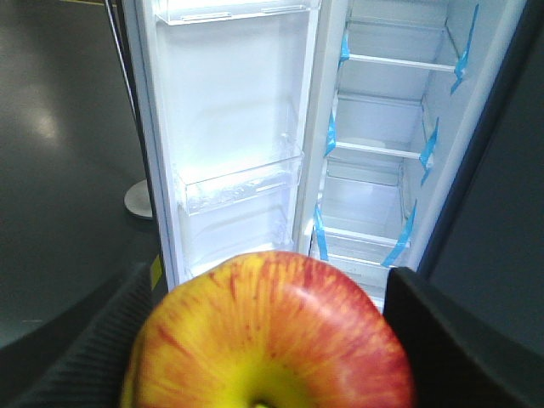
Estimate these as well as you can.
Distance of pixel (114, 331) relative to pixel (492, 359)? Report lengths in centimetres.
About 7.6 centimetres apart.
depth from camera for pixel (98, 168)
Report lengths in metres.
It's 2.123 metres away.
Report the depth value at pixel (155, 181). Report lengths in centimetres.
Around 85.7 centimetres.
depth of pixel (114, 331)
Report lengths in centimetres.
I'd say 9.3 centimetres.
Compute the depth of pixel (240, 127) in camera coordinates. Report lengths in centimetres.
The camera is 87.8 centimetres from pixel (240, 127).
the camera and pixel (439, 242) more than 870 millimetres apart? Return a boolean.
True
